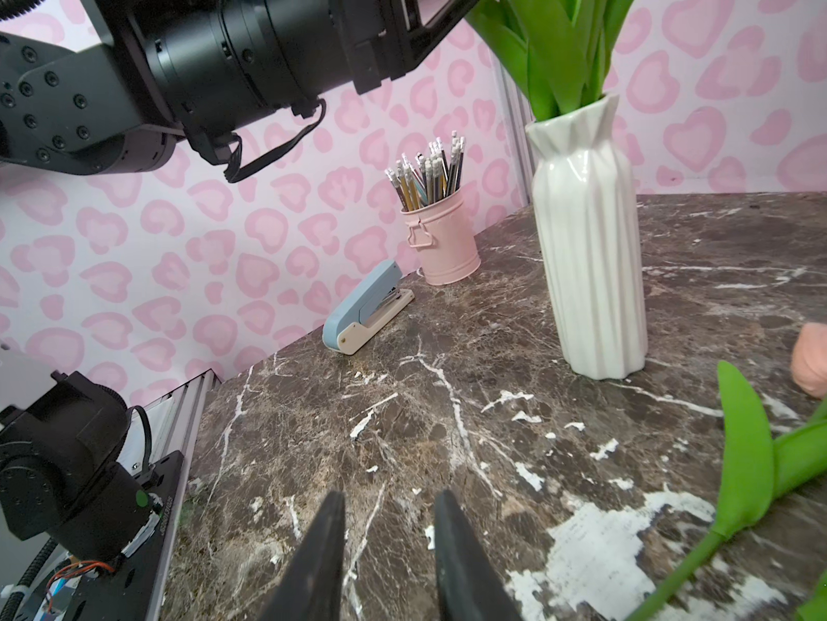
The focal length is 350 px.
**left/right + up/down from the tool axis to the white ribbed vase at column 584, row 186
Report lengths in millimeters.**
right 117, then up 58

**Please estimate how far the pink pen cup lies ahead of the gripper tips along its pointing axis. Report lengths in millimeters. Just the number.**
424

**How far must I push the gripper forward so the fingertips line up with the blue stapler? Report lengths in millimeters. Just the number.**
374

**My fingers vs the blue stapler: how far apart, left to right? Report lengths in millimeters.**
left 20

